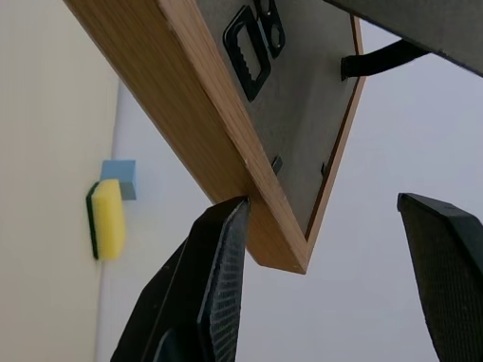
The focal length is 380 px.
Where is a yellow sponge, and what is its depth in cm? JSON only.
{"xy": [105, 205], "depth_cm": 48.0}
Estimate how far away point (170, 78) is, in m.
0.080
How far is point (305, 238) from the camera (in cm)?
13.4
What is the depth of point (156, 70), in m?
0.079
